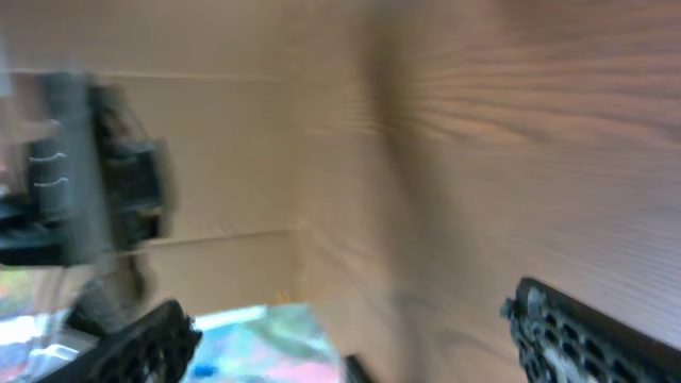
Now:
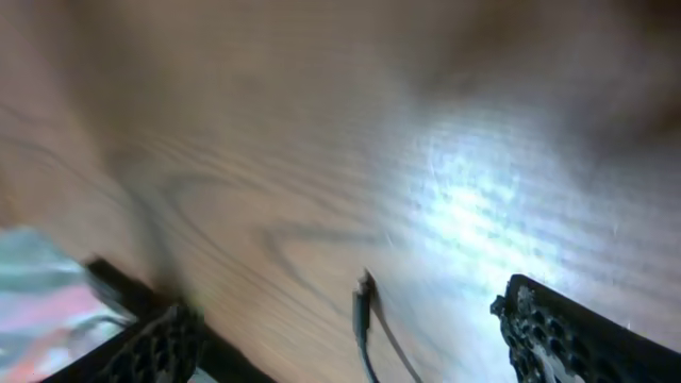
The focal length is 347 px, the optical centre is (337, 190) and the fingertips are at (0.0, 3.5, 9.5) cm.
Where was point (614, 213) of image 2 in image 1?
out of view
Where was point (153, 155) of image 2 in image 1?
[437, 310]
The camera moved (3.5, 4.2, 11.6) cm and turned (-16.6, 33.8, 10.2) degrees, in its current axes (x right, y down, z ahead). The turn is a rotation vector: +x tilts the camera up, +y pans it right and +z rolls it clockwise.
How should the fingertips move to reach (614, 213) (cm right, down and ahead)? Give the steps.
In image 1: out of view, so can't triangulate
Depth ≈ 11.5 cm
Right of the camera = (x − centre x) × depth ÷ focal length = (614 − 337) × 11.5 ÷ 347 = 9.2 cm
Down from the camera = (y − centre y) × depth ÷ focal length = (213 − 190) × 11.5 ÷ 347 = 0.8 cm
From the fingertips = (right, down, depth) − fingertips = (9.2, 0.8, 11.5) − (0.0, 3.5, 9.5) = (9.2, -2.7, 2.0) cm
If I closed now, would that point be between the fingertips? no
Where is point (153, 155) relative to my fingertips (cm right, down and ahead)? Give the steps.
In image 1: (437, 310)
Lens distortion: small
With the camera's turn undone = (437, 310) rotated by (16.6, -33.8, -10.2) degrees = (236, 203)
Disparity in x = 236 − 153 = 83 px
Pixels from centre = 236 − 337 = -101 px
Depth = (focal length × move right − pixels from centre × move ahead) ÷ disparity = (347 × 3.5 − (-101) × 11.6) ÷ 83 = (1214.5 − (-1171.6)) ÷ 83 = 2386.1 ÷ 83 = 28.7 cm
Right of the camera = (x − centre x) × depth ÷ focal length = (153 − 337) × 28.7 ÷ 347 = -15.2 cm
Down from the camera = (y − centre y) × depth ÷ focal length = (155 − 190) × 28.7 ÷ 347 = -2.9 cm
From the fingertips = (right, down, depth) − fingertips = (-15.2, -2.9, 28.7) − (0.0, 3.5, 9.5) = (-15.2, -6.4, 19.2) cm
If I closed now, would that point be between the fingertips? no
